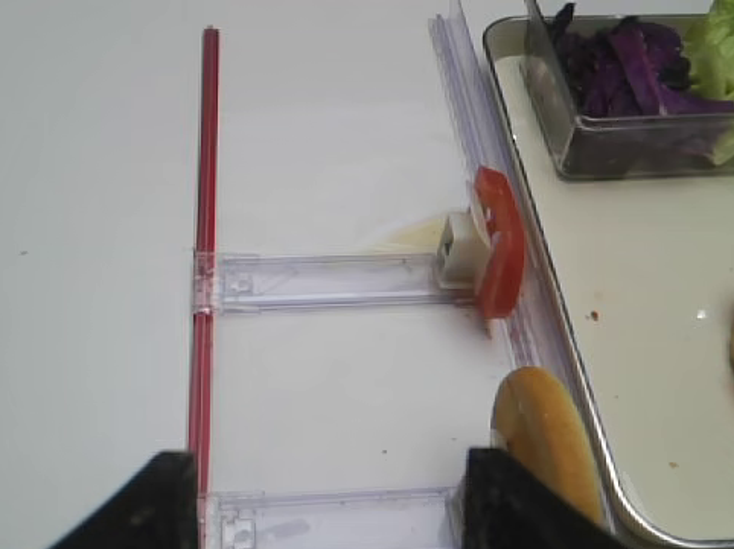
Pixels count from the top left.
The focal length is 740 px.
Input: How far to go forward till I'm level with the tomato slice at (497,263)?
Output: approx. 24.5 cm
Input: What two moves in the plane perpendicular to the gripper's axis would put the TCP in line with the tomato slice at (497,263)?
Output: 8.3 cm to the right; 3.2 cm down
